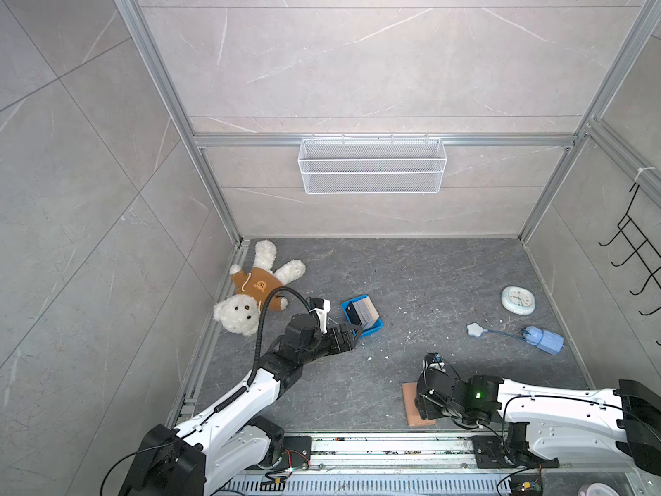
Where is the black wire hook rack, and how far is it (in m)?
(643, 249), 0.743 m
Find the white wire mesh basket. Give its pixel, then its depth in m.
(356, 169), 1.025 m
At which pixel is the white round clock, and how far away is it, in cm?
(520, 301), 100.5 cm
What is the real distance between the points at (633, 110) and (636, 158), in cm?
14.1
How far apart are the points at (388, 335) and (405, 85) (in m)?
0.731
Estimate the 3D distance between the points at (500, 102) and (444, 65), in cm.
20.7
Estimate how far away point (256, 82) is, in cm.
82.1
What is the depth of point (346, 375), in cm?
87.8
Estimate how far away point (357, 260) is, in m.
1.158
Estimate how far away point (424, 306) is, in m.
1.028
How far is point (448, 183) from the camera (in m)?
1.071
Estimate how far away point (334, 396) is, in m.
0.840
